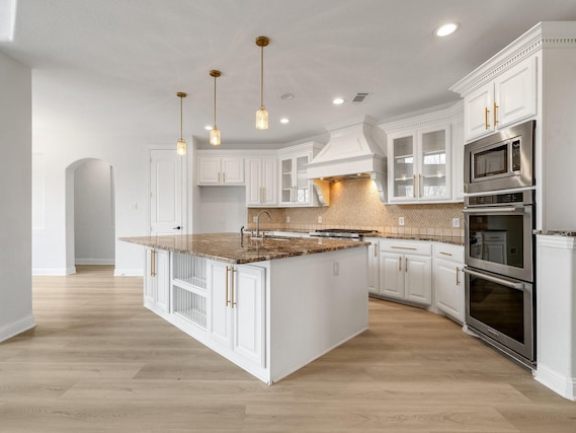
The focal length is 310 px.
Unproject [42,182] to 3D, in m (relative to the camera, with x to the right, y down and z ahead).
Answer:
(-4.51, -0.63, 5.51)

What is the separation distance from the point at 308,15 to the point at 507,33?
1.63 meters

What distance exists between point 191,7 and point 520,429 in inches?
128

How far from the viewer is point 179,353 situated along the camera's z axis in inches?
99.5

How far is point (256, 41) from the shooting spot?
254cm

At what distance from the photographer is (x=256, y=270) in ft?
7.08

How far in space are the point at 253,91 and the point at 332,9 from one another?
62.8 inches

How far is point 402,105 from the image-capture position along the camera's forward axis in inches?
164

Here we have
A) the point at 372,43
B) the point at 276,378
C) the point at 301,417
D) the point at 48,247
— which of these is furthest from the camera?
the point at 48,247

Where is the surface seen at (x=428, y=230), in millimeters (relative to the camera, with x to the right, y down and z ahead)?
(1940, 196, 4410)

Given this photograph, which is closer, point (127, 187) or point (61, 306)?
point (61, 306)

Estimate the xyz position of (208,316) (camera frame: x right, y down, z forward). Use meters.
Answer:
(-0.68, 0.85, 2.62)

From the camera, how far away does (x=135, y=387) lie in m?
1.99

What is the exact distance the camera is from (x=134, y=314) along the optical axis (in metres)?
3.47

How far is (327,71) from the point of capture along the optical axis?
3.14m

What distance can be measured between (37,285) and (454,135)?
634 centimetres

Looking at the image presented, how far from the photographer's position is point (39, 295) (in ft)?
13.7

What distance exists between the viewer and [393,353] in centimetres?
261

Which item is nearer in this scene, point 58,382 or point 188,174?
point 58,382

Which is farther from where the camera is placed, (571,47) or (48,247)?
(48,247)

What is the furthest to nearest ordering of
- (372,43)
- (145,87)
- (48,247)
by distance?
(48,247), (145,87), (372,43)

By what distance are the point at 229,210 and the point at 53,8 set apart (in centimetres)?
444

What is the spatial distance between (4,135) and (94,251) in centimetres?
482
